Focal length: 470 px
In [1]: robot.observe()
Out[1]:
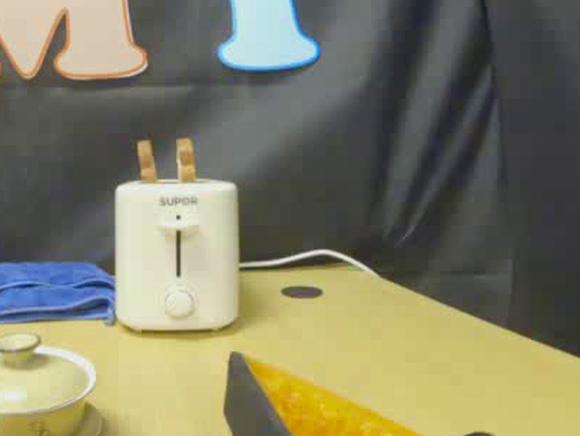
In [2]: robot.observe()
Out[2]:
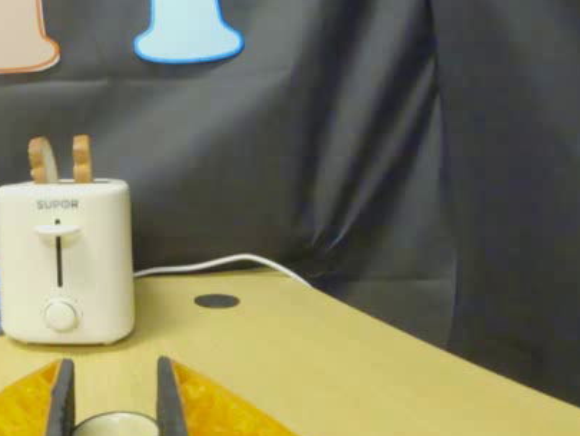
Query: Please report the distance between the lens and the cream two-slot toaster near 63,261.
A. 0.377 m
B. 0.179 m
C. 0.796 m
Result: A
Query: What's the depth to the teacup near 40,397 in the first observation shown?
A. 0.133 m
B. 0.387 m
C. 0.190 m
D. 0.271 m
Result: C
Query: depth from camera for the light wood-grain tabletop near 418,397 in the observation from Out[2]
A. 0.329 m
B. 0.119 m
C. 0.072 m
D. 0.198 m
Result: A
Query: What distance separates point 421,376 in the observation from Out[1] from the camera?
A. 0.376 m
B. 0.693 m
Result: A
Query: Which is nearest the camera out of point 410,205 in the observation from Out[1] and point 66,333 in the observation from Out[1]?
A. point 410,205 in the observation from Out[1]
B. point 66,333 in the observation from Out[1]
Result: B
